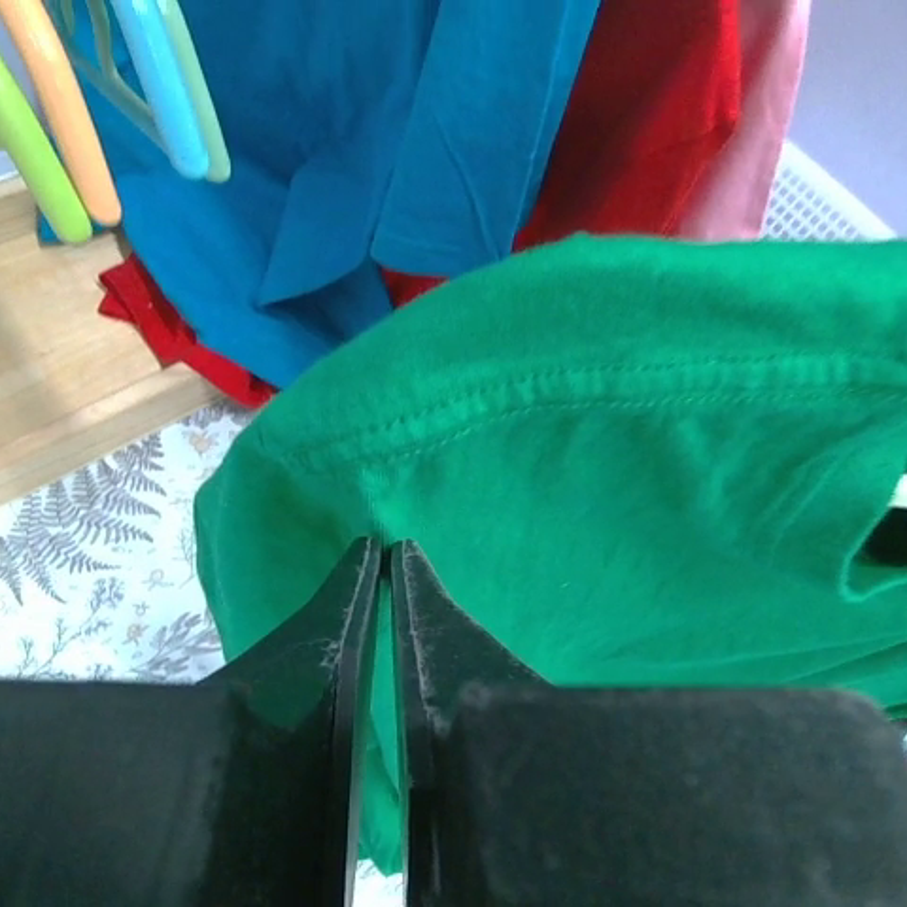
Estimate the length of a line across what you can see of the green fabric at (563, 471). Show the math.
Actual span ≈ 14.8 cm
Edges: (222, 466), (898, 476)
Span in the image = sqrt((898 - 222)^2 + (476 - 466)^2) = 676 px
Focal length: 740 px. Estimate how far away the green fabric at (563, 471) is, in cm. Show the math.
Depth = focal length * actual span / span in the image = 740 * 14.8 / 676 = 16.2 cm
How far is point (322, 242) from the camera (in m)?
0.520
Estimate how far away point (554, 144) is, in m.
0.404
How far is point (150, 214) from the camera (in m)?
0.605
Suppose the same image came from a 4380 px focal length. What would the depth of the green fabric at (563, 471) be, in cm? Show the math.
Depth = focal length * actual span / span in the image = 4380 * 14.8 / 676 = 95.9 cm
